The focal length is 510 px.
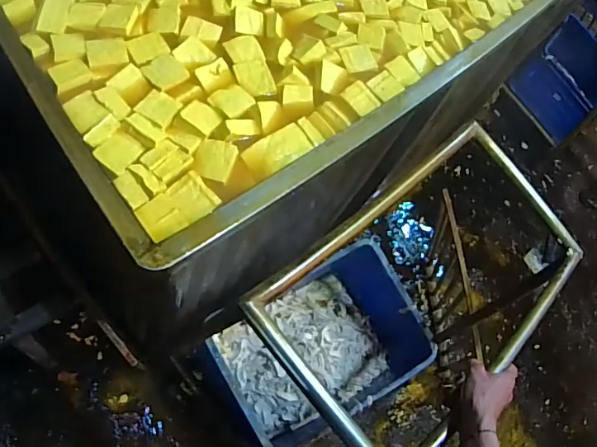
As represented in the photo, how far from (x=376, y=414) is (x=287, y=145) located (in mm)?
1095

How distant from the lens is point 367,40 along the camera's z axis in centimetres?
80.8

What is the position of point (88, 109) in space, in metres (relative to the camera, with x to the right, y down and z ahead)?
(-0.276, -0.146, 0.619)

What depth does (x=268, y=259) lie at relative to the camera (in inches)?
41.29

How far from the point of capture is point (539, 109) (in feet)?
6.22

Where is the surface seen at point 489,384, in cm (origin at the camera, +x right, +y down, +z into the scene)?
(24.0, 20.6, 58.4)

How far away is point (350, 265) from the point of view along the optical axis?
1.28 m

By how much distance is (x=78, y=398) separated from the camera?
1239 millimetres

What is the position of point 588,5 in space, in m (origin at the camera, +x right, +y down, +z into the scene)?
(1.502, -0.986, 2.077)

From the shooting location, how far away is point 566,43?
6.216 feet

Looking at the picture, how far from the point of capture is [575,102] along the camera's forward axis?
181.1 cm

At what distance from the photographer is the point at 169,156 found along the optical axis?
0.63 meters

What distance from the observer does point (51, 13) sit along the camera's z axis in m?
0.66

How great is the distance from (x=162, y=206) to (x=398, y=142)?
0.65 meters
